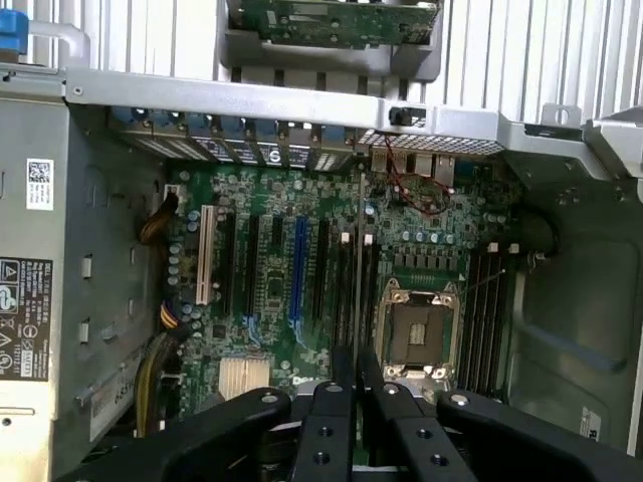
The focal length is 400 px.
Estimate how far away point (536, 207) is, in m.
0.353
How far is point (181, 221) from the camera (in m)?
0.349
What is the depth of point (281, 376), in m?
0.364
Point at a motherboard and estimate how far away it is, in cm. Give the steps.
Position in the image: (277, 250)
Endpoints: (165, 290), (466, 285)
Apparent size = √((466 - 165)² + (290 - 285)²) = 301 px
Physical size ≈ 27.6 cm
Depth = focal length · physical size / apparent size = 400 · 27.6 / 301 = 36.7 cm
